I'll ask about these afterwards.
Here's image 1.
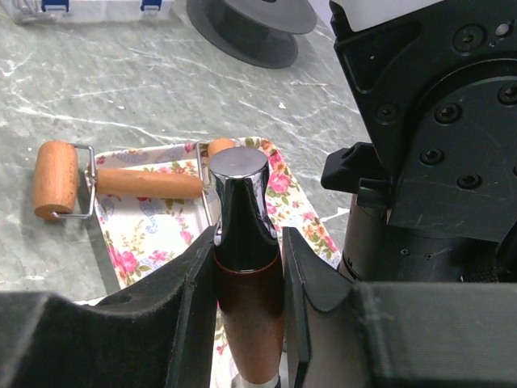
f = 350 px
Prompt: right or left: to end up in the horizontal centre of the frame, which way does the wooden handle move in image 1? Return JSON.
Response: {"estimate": "right"}

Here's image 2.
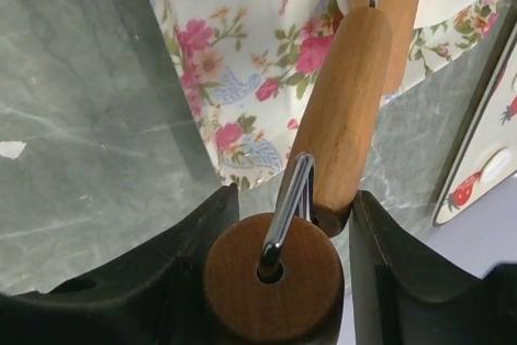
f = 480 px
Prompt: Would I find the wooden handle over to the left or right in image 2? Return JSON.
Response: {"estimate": "right"}

